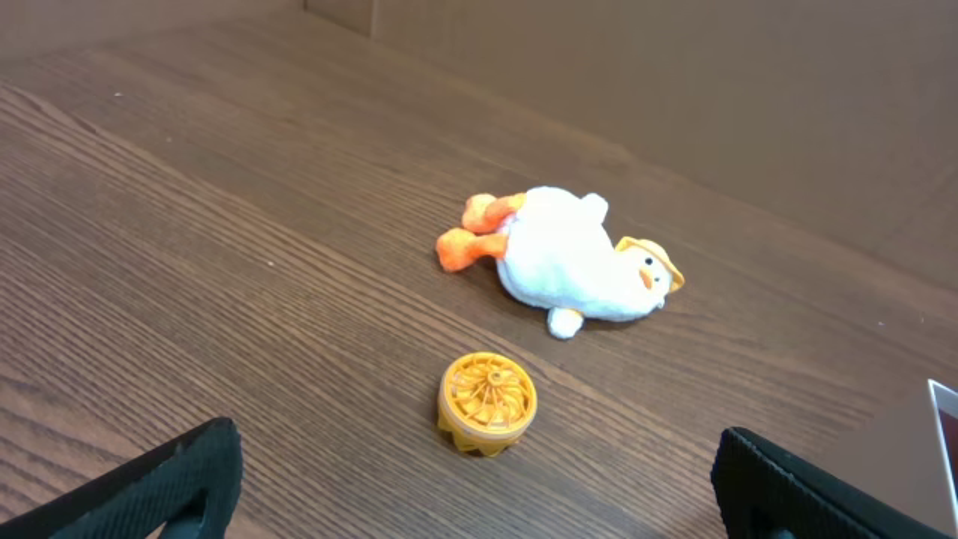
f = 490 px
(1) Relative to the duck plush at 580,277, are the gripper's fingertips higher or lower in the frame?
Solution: Lower
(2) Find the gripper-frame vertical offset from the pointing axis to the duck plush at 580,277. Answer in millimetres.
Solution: Down 68 millimetres
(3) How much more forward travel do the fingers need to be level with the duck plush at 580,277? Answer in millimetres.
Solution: 206 millimetres
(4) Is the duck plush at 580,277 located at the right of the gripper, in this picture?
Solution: Yep
